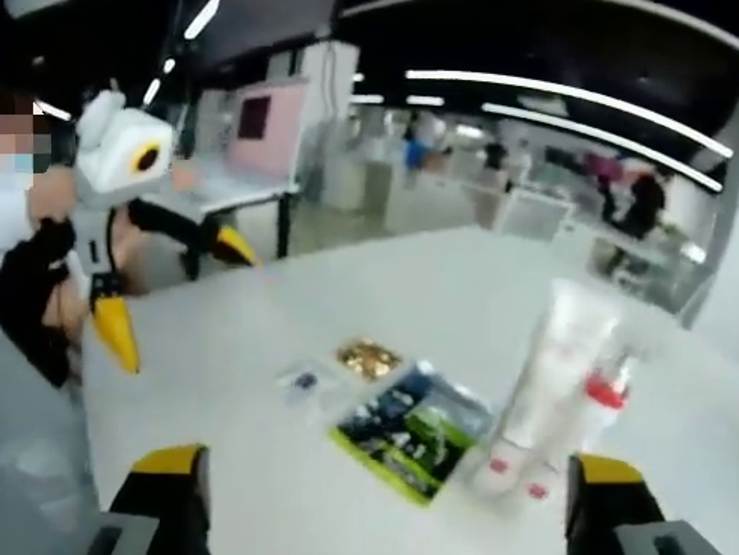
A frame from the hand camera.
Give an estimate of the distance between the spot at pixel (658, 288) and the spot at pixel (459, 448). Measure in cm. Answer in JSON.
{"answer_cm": 211.2}

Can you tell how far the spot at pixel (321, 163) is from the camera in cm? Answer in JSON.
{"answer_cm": 371.2}

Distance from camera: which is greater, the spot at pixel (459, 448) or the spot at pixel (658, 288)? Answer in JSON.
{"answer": "spot at pixel (658, 288)"}

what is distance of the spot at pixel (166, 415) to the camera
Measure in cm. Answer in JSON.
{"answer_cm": 26.2}

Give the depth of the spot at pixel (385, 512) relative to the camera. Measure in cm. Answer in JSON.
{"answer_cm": 20.9}

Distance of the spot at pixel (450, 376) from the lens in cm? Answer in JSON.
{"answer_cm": 37.5}

